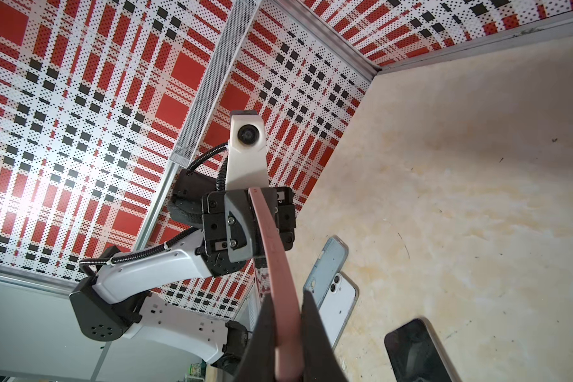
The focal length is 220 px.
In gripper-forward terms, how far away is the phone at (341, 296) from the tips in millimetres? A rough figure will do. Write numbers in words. two hundred twenty-two millimetres
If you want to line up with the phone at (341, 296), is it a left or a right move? right
